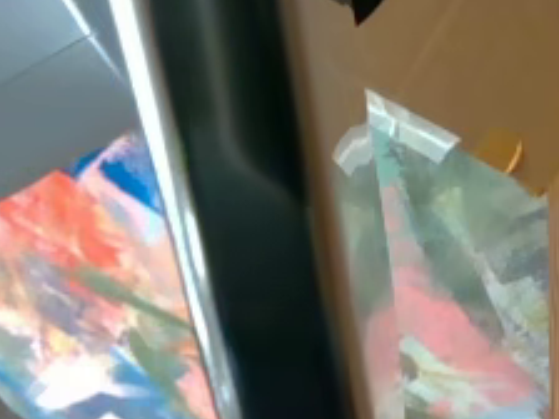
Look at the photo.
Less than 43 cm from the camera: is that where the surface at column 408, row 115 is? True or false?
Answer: False.
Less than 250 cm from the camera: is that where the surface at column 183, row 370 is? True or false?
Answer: True.
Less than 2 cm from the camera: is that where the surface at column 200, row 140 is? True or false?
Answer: False.
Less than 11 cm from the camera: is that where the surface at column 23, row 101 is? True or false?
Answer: False.
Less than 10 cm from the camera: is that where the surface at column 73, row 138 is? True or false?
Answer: False.
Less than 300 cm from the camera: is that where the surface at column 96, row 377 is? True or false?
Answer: True.
